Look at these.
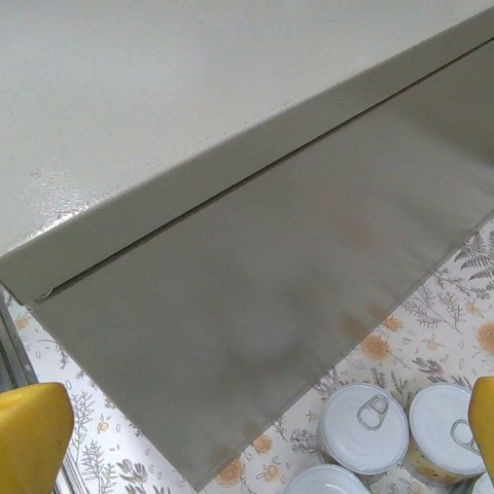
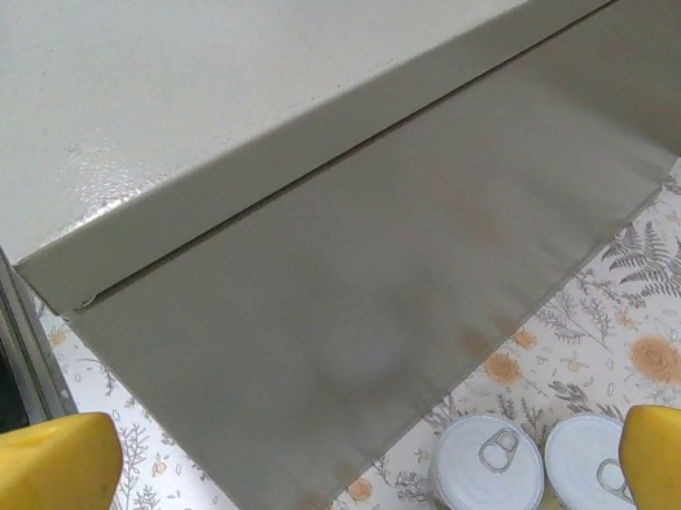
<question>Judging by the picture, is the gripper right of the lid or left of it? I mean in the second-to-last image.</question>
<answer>left</answer>
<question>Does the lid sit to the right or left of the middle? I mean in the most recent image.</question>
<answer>right</answer>
